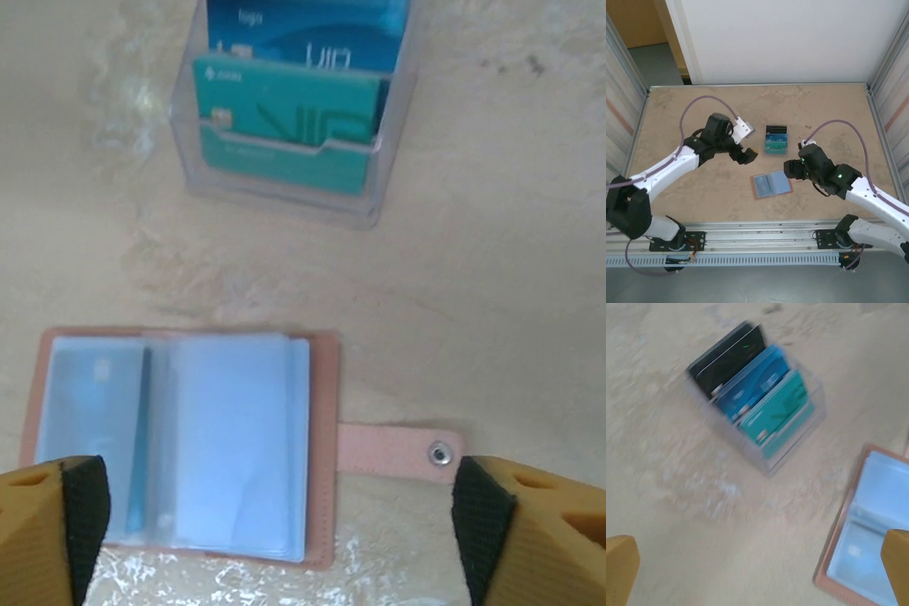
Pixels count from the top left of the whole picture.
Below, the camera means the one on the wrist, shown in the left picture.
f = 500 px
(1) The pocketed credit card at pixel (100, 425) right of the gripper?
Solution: No
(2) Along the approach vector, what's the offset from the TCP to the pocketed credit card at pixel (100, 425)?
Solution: About 121 millimetres.
